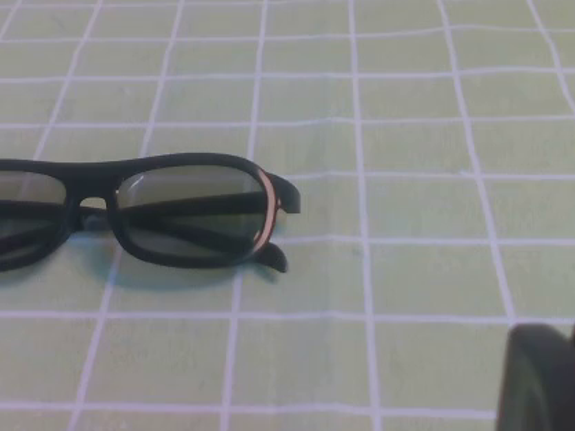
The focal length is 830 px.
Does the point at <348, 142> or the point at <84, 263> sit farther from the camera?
the point at <348, 142>

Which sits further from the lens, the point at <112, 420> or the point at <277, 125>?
the point at <277, 125>

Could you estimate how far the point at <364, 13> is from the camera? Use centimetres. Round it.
50 centimetres

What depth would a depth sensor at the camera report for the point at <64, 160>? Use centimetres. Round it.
39 centimetres

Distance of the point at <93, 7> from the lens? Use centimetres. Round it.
51 centimetres

